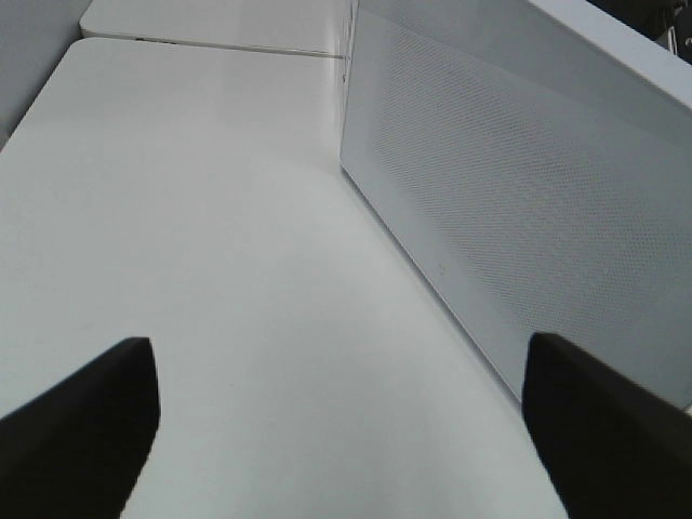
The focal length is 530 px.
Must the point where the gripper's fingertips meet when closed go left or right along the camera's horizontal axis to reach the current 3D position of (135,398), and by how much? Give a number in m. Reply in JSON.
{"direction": "left", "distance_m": 0.042}

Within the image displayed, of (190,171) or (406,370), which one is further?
(190,171)

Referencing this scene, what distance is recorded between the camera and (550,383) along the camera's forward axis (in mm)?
109

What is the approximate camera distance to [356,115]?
452 mm

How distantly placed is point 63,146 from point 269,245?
0.235 meters

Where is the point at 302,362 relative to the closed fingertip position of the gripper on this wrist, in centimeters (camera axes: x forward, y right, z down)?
(25.6, -2.9, 5.8)

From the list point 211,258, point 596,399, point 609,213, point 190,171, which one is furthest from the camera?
point 190,171

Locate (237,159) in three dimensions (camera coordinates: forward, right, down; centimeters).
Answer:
(51.6, -10.3, -7.4)

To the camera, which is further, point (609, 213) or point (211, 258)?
point (211, 258)

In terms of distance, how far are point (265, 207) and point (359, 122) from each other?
11.2 cm

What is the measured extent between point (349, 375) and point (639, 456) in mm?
301

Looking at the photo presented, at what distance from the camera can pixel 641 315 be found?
9.93 inches

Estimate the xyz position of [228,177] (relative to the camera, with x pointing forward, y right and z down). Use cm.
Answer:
(49.9, -10.8, -5.4)

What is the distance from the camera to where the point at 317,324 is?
1.307ft

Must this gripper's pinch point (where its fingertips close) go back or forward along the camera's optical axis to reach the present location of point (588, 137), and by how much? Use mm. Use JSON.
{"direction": "forward", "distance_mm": 128}

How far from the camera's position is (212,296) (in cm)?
40.9

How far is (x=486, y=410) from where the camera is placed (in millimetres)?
361

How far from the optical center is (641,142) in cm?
22.6

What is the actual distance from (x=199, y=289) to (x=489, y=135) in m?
0.242

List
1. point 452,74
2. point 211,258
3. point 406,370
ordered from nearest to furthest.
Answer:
1. point 452,74
2. point 406,370
3. point 211,258

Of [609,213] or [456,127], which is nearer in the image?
[609,213]

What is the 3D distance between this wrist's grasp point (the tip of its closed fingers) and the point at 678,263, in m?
0.178

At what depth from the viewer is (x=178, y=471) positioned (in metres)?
0.323

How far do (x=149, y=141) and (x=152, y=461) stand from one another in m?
0.313

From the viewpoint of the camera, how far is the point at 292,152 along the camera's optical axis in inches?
20.73

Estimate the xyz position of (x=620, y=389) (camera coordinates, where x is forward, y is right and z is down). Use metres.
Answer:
(0.092, 0.047, 0.026)

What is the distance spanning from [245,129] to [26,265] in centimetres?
23.5
